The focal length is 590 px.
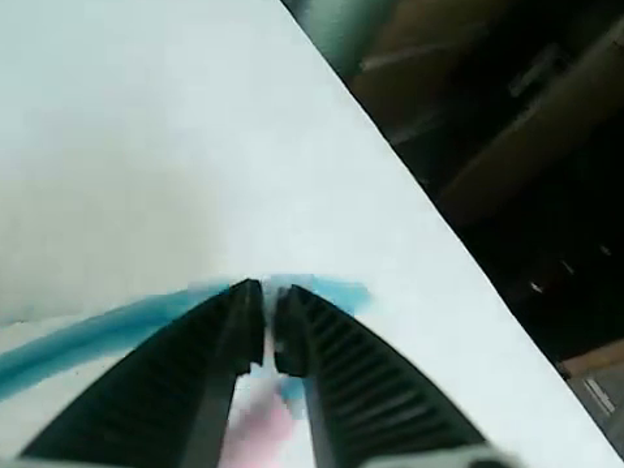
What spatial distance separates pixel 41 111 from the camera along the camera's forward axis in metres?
0.394

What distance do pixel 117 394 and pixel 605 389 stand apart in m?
1.888

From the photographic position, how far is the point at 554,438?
44.2 cm

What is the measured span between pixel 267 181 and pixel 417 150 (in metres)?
1.436

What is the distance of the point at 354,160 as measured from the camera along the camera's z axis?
0.489m

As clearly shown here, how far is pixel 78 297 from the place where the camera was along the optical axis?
349 mm

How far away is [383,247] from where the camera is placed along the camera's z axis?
45.9cm

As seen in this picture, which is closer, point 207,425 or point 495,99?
point 207,425

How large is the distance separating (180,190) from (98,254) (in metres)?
0.074

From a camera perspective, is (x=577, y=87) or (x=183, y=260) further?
(x=577, y=87)

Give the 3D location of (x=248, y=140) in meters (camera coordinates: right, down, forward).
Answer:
(-0.050, -0.073, 0.455)

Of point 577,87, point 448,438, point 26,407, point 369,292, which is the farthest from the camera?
point 577,87

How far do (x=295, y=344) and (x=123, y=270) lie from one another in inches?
10.52

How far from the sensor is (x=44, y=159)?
1.245 ft

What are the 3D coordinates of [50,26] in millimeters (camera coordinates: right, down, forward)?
(-194, -153, 429)

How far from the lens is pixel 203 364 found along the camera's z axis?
0.106 meters

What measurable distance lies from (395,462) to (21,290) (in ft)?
1.024

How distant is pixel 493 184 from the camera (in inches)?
61.75

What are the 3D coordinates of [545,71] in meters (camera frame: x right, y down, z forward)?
(0.758, -0.530, 1.908)

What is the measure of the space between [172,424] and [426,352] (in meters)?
0.360

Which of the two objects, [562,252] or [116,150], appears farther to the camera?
[562,252]

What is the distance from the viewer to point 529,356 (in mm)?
469

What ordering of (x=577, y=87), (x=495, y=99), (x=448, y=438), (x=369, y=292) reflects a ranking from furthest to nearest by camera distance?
1. (x=495, y=99)
2. (x=577, y=87)
3. (x=369, y=292)
4. (x=448, y=438)
